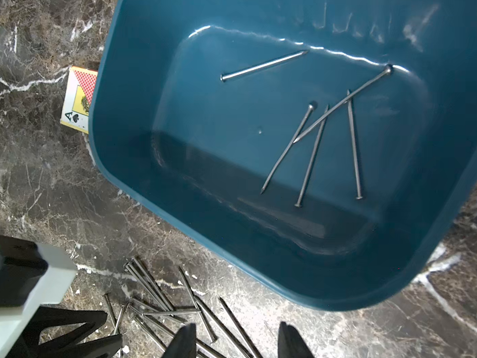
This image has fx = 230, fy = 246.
Under 4 in from my fingertips to the box at pixel <137, 100>? Format: JSON
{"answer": false}
